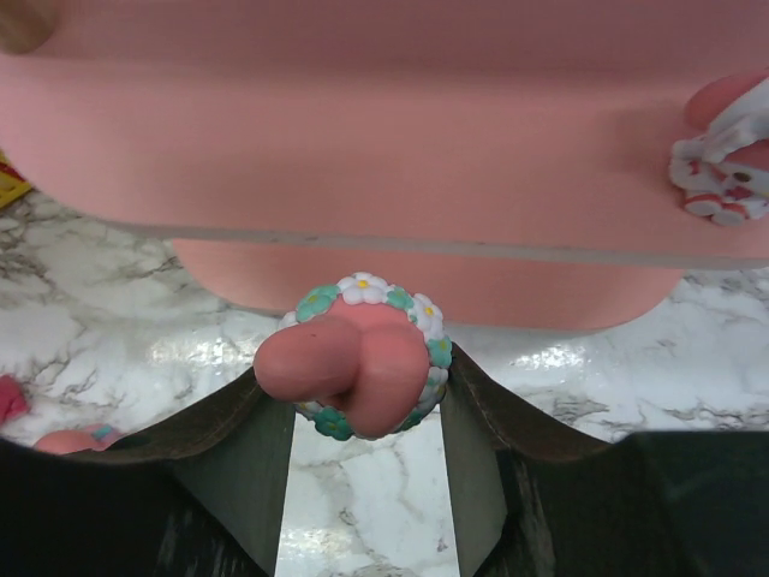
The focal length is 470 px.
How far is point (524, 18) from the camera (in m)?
0.192
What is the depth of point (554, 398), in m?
0.346
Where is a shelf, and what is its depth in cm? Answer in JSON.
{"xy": [362, 144], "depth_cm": 18.2}
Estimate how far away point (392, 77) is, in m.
0.188
